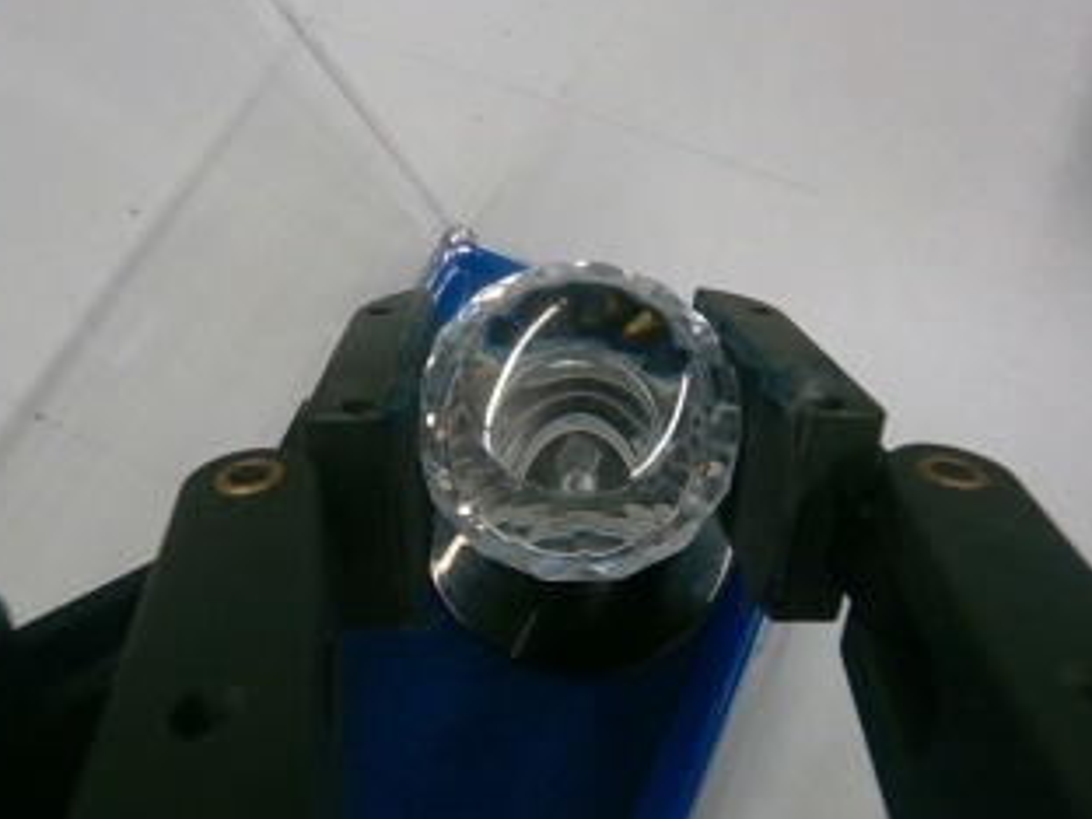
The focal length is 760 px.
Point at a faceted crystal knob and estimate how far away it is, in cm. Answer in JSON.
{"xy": [579, 379], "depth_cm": 9.7}
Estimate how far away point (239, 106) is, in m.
0.190
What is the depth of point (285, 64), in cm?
19.3
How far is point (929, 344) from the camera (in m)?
0.158
